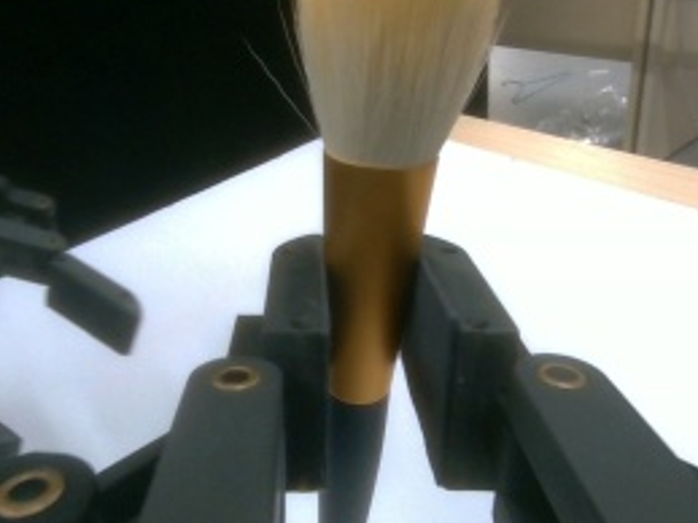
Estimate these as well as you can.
Query: Please tell me the depth of the spot at pixel [238, 384] as seen from the camera.
Options: 0.146 metres | 0.068 metres
Result: 0.068 metres
Query: Please report the distance between the lens and the makeup brush seen at [373, 243].
Options: 0.169 metres | 0.088 metres
Result: 0.088 metres
Query: Does the spot at pixel [478, 22] or the spot at pixel [235, 146] sit farther from the camera?
Options: the spot at pixel [235, 146] | the spot at pixel [478, 22]
Result: the spot at pixel [235, 146]
Query: Say the depth of the spot at pixel [661, 454].
Options: 0.059 metres | 0.020 metres | 0.012 metres | 0.034 metres
Result: 0.059 metres
Query: Along the viewing direction, how far away is the spot at pixel [28, 429]?
Options: 0.154 metres | 0.324 metres
Result: 0.324 metres
Query: Distance from camera to the spot at pixel [249, 260]: does it exceed 1 metre?
Options: No | Yes
Result: No
Query: Need depth of the spot at pixel [578, 52] from the camera.
Options: 0.921 metres | 0.253 metres | 0.483 metres | 1.755 metres
Result: 1.755 metres
Query: how far between the spot at pixel [249, 260] and the makeup brush seen at [373, 243]
Options: 0.360 metres | 0.219 metres
Result: 0.360 metres
